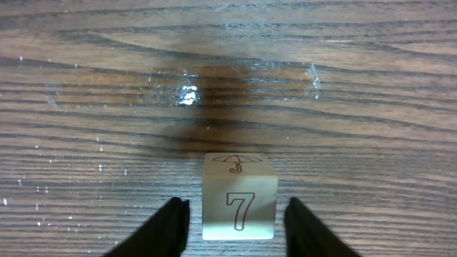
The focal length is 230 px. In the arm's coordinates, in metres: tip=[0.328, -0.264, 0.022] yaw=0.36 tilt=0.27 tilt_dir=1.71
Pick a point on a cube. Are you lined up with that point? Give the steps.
Cube: pixel (240, 177)
Spot straight below the gripper: (227, 211)
Offset right in the picture ≈ 0.005 m
Offset up in the picture ≈ 0.015 m
Picture right, in the arm's axes = (cos(yaw), sin(yaw)) = (cos(0.36), sin(0.36)) = (0.936, 0.352)
Picture up, in the arm's axes = (-sin(yaw), cos(yaw)) = (-0.352, 0.936)
Move = offset right × picture right + offset up × picture up = 0.005 × (0.936, 0.352) + 0.015 × (-0.352, 0.936) = (-0.001, 0.016) m
New position = tip + move = (0.328, -0.264) + (-0.001, 0.016) = (0.327, -0.248) m
Distance to move = √((-0.001)² + 0.016²) = 0.016 m
Lined up (within 0.02 m)? 0.016 < 0.02, so yes
